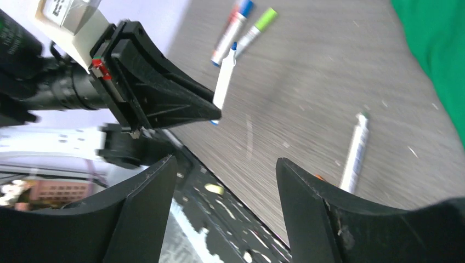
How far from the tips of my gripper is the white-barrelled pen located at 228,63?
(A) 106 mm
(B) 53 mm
A
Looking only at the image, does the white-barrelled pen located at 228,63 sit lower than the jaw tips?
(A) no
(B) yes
A
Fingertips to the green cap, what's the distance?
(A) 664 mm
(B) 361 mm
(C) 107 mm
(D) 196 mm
B
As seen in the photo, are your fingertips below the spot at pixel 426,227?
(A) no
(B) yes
A
